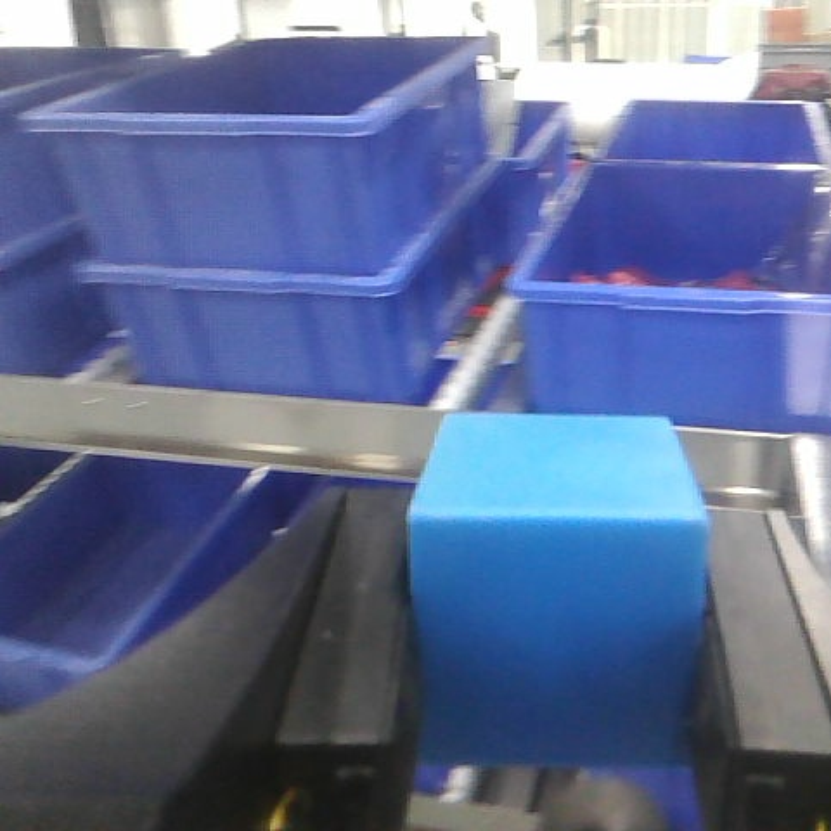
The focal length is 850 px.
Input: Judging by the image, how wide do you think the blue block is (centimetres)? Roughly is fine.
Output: about 3 cm
